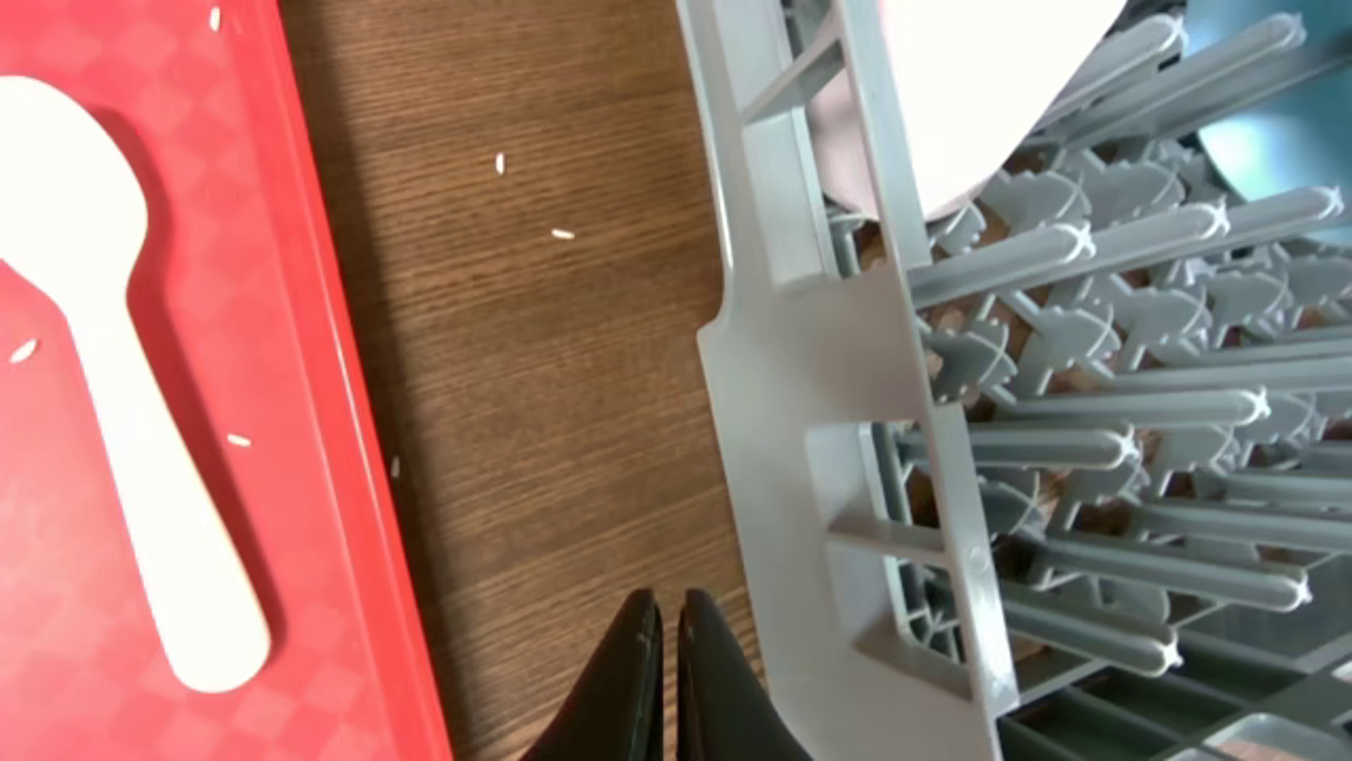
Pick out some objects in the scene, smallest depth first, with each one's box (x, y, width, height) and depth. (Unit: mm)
1. white spoon: [0, 76, 270, 617], 171 mm
2. red tray: [0, 0, 450, 761], 190 mm
3. gray dish rack: [678, 0, 674, 761], 259 mm
4. light blue plate: [1185, 0, 167, 245], 263 mm

